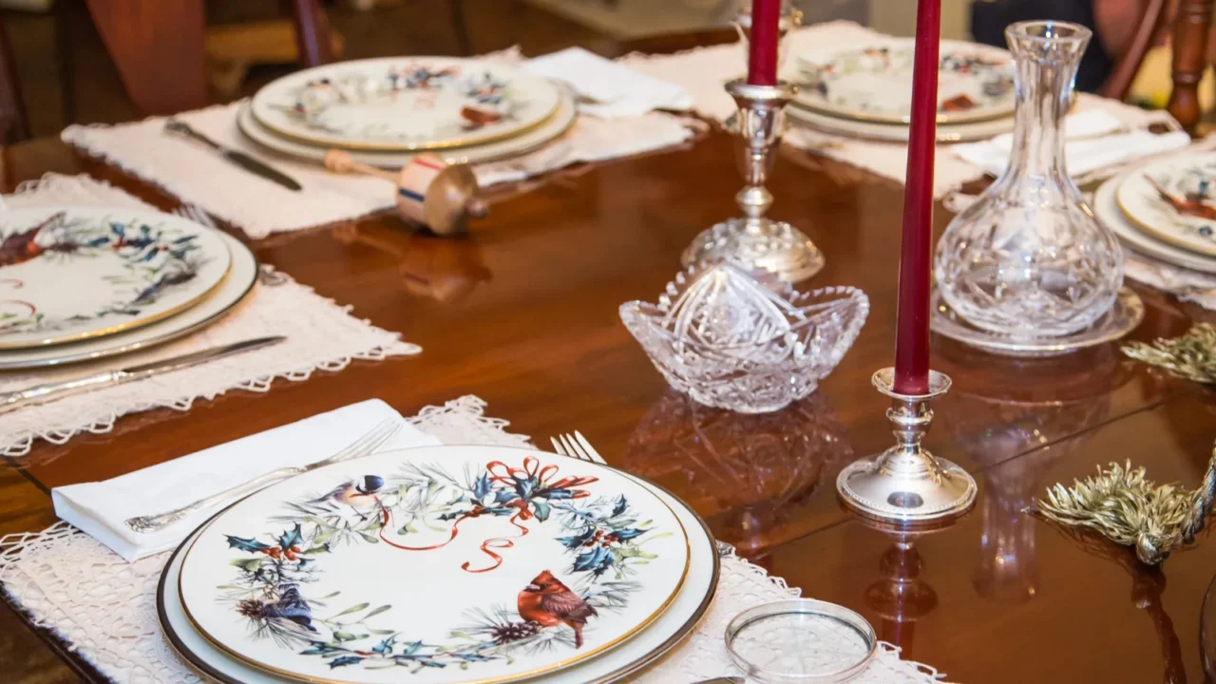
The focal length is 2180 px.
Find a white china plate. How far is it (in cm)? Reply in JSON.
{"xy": [434, 566], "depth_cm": 121.3}
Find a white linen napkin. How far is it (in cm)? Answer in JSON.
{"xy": [216, 476], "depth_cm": 131.4}
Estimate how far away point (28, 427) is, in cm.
137.4
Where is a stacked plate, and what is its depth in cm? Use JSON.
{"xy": [408, 111], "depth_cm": 185.8}
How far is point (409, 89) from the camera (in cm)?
191.3
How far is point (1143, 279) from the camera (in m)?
1.561
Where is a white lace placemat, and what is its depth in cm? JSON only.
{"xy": [319, 185], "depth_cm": 173.8}
